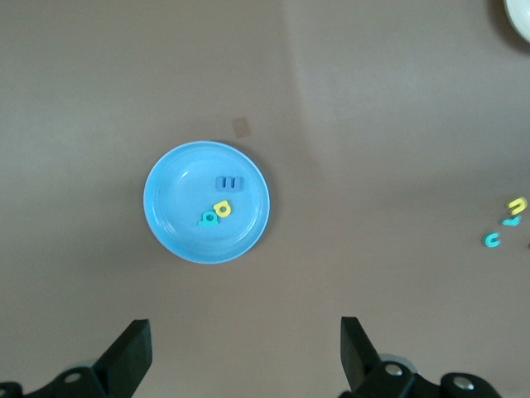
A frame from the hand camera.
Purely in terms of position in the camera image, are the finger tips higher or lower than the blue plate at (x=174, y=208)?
Lower
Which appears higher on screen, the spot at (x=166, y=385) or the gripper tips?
The gripper tips
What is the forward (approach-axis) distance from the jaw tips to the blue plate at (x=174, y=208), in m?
Around 0.363 m
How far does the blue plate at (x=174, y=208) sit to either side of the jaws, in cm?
Left 14.3 cm
